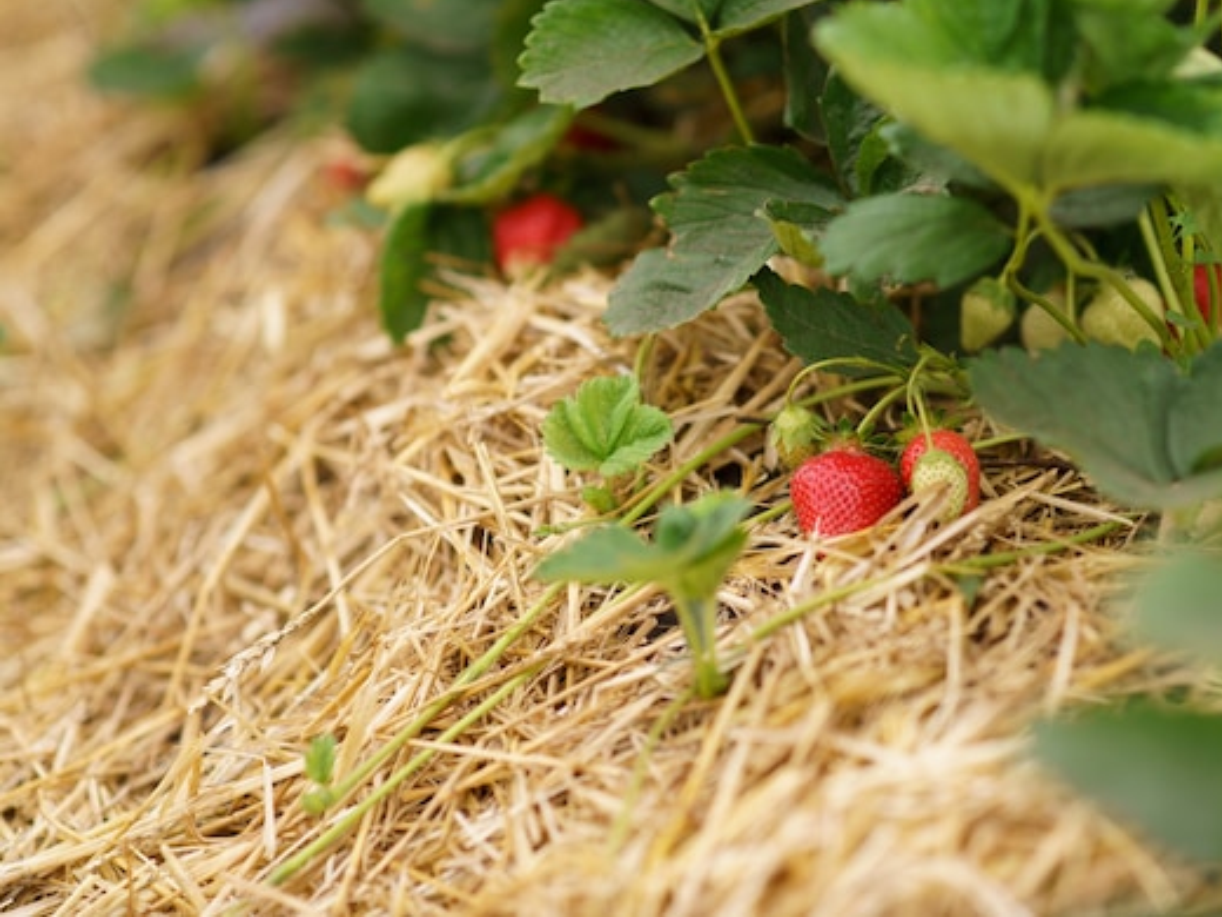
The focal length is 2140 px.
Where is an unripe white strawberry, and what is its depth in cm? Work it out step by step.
Location: (1122, 316)
Edges: (1084, 330), (1162, 299)
Size in pixels = √((1162 - 1084)² + (330 - 299)²) = 84 px
Physical size ≈ 2.5 cm
Distance = focal length × physical size / size in pixels = 2140 × 2.5 / 84 = 63.7 cm
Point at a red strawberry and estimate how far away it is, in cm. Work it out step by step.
Location: (844, 492)
Edges: (793, 501), (898, 480)
Size in pixels = √((898 - 793)² + (501 - 480)²) = 107 px
Physical size ≈ 3.0 cm
Distance = focal length × physical size / size in pixels = 2140 × 3.0 / 107 = 60.0 cm
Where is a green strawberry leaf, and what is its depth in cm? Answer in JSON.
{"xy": [1166, 410], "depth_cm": 54.6}
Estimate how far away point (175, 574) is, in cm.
75.6
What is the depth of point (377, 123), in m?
0.83
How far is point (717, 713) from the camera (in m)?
0.55
